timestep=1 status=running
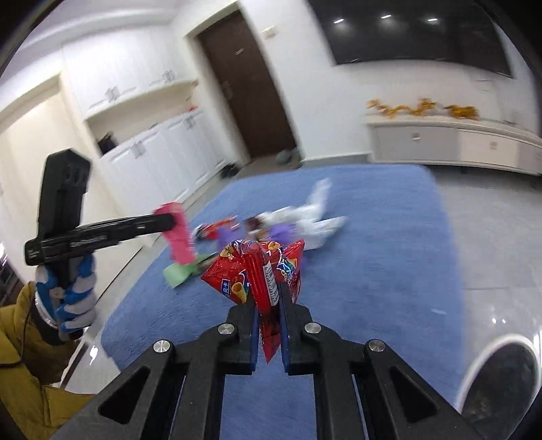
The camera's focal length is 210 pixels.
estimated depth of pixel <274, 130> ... 223.4 centimeters
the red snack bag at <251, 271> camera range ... 9.4 centimeters
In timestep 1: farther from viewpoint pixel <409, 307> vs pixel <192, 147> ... Pixel <192, 147>
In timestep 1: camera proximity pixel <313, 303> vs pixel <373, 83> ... Pixel <313, 303>
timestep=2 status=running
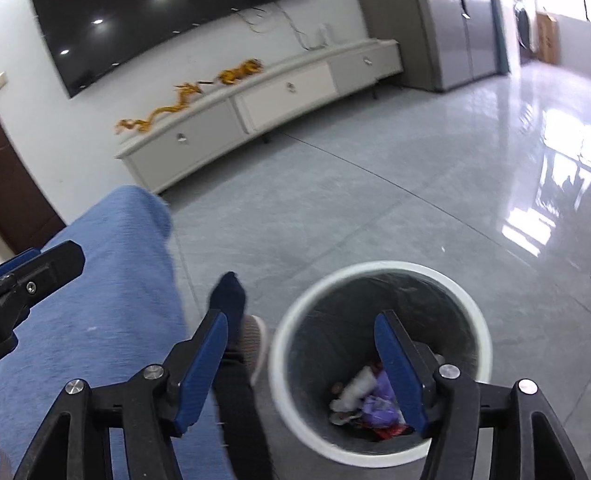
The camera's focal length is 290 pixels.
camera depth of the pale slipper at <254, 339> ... 61.5 centimeters
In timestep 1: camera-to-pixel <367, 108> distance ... 117.3 centimeters
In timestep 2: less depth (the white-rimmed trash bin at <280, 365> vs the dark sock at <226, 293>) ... The white-rimmed trash bin
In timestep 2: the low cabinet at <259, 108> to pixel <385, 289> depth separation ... 103.4 centimeters
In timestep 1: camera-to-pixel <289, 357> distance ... 6.4 centimeters
